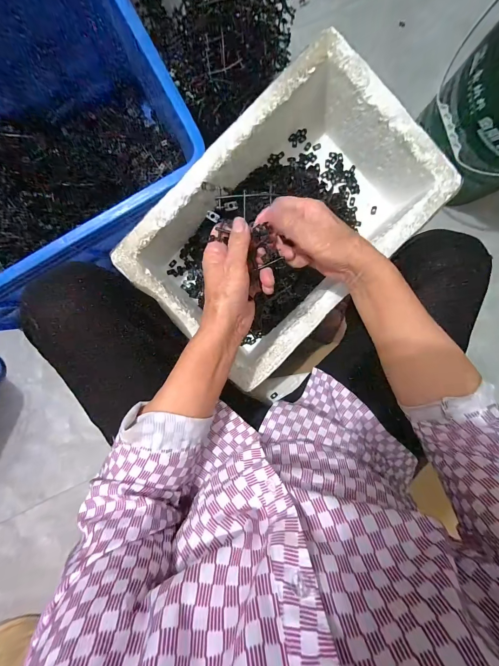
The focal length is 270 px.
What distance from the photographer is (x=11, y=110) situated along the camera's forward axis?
50.0cm

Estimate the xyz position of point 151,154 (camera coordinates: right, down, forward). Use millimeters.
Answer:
(-215, -390, 599)

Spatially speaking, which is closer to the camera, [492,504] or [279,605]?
[279,605]

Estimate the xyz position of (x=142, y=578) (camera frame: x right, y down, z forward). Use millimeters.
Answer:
(-81, 186, 207)

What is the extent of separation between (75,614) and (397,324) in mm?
355

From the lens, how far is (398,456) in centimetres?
37.5

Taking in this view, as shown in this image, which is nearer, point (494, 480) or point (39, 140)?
point (494, 480)

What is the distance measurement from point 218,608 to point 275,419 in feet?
0.65

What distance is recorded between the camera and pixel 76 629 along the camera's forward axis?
17.6 cm

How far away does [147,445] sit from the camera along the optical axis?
0.27 meters

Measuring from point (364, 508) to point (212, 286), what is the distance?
234 mm

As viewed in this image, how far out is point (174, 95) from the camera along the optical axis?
395 mm

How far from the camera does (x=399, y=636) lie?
0.500 ft

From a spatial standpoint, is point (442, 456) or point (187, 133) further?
point (187, 133)

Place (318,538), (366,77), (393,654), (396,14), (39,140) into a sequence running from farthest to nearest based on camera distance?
(396,14) > (39,140) > (366,77) > (318,538) > (393,654)

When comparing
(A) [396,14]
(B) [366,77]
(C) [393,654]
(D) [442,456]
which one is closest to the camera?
(C) [393,654]

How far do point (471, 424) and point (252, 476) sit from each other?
0.22 m

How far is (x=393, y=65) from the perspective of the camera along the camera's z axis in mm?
678

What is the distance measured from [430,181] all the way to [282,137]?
247 mm

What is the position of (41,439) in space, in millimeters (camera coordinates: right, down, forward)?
(-590, 301, 775)

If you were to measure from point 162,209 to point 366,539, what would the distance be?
16.36 inches

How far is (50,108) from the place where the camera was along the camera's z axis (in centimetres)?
52.5

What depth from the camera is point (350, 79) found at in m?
0.36
